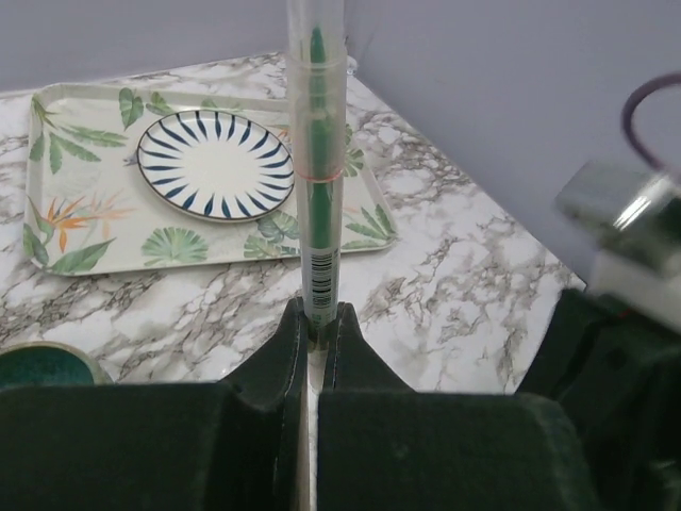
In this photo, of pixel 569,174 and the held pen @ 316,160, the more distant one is pixel 569,174.
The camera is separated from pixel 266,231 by 53 cm.
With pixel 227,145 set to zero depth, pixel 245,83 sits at 12 cm.
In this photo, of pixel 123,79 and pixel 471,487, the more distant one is pixel 123,79.
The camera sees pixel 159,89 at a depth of 60 cm.
